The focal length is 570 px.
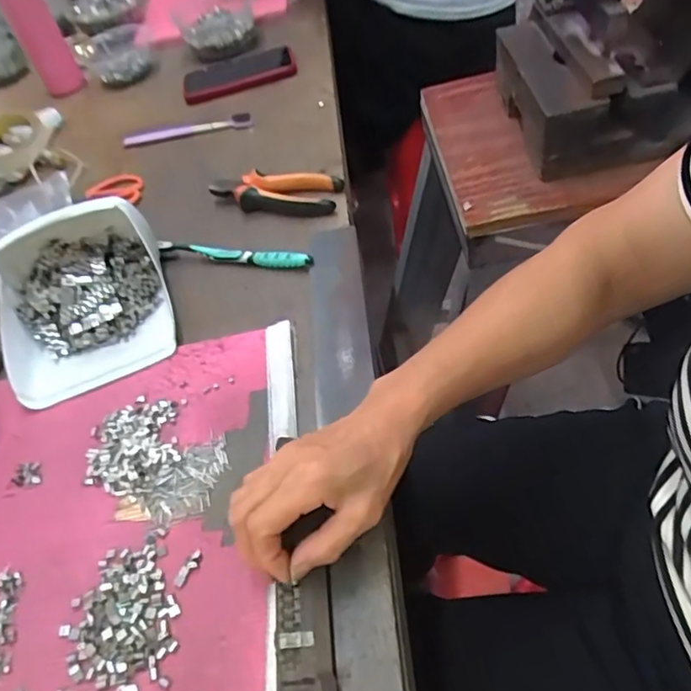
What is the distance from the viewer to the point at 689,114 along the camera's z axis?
0.580 meters

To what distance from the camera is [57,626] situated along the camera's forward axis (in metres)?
0.376

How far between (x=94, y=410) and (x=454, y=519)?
0.356m

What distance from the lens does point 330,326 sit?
0.500 m

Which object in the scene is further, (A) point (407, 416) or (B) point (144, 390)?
(B) point (144, 390)

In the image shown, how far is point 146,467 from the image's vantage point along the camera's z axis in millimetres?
435

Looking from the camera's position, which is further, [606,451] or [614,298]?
[606,451]

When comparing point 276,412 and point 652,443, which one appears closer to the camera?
point 276,412

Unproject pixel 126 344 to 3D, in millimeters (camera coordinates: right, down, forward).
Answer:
(-204, -1, 527)

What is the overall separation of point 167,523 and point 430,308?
2.753 feet

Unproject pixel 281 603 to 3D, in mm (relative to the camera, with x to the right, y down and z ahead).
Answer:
(-39, 158, 347)

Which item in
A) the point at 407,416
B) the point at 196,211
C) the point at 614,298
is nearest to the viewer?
the point at 407,416

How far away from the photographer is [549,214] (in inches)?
23.59

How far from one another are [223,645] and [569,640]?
1.076ft

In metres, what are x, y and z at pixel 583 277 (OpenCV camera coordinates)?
(0.168, -0.048, 0.398)

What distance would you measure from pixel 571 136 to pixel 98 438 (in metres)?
0.535

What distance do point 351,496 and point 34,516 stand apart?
0.260m

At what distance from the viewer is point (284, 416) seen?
0.444 metres

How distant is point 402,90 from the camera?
126.2 centimetres

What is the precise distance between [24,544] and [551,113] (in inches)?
23.50

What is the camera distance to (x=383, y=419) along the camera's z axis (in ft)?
1.172

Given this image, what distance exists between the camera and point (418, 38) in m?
1.213

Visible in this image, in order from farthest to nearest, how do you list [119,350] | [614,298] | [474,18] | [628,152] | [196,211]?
1. [474,18]
2. [196,211]
3. [628,152]
4. [119,350]
5. [614,298]
